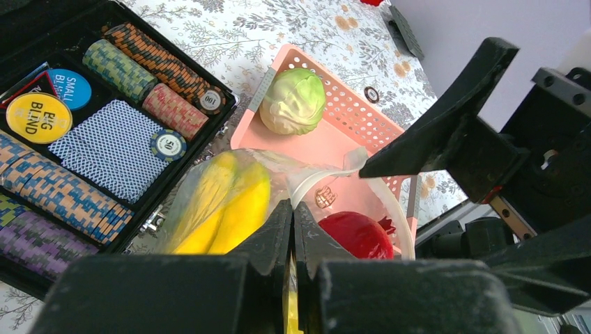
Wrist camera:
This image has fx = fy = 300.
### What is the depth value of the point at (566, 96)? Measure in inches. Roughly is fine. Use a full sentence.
Relative to the camera, the point at (566, 96) sits at a depth of 6 inches.

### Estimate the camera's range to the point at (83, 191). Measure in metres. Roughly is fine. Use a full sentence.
Seen from the camera, the point at (83, 191) lies at a depth of 0.28 metres.

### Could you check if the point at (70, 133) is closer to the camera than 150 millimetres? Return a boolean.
false

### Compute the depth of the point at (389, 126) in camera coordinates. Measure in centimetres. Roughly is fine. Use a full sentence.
The z-distance from the camera to the point at (389, 126) is 51 centimetres.

